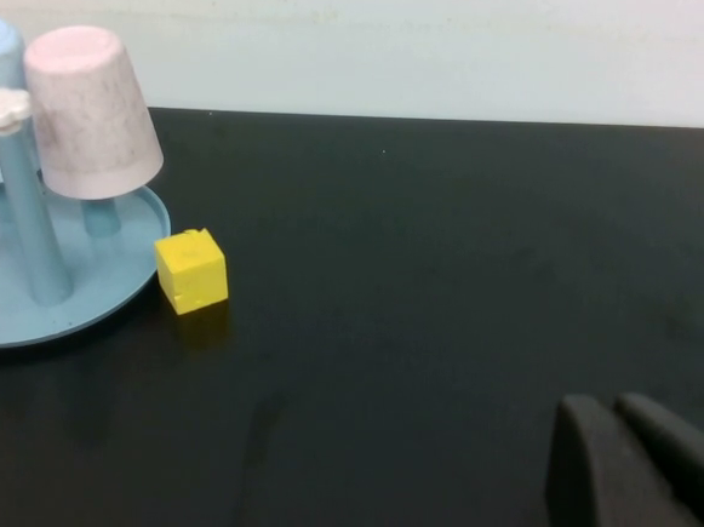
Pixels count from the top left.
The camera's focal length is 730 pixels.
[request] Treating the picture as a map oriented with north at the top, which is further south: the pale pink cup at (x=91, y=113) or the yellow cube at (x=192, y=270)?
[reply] the yellow cube
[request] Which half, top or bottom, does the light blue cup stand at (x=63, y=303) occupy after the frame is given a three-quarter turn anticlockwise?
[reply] top
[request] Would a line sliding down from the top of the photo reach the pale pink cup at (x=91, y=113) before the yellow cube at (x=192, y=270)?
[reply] yes
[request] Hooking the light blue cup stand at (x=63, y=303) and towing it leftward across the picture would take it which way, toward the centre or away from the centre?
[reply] away from the centre
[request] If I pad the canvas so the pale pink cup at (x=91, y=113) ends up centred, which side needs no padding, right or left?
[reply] right
